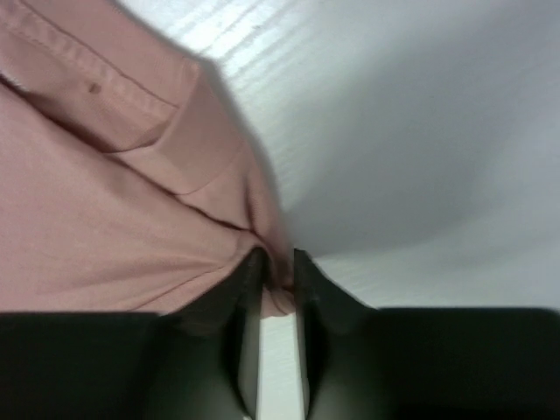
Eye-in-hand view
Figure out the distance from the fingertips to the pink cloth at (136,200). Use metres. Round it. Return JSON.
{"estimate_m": 0.06}

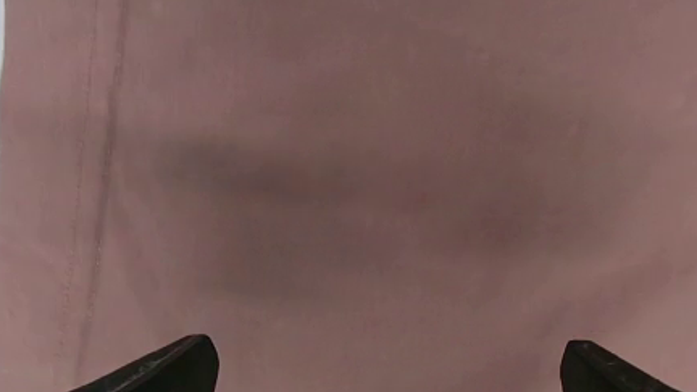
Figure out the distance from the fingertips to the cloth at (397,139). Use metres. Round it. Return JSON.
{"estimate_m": 0.06}

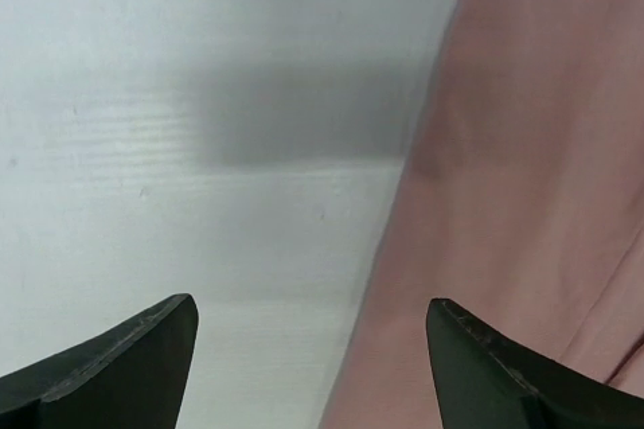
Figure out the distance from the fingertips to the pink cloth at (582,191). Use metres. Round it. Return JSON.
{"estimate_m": 0.12}

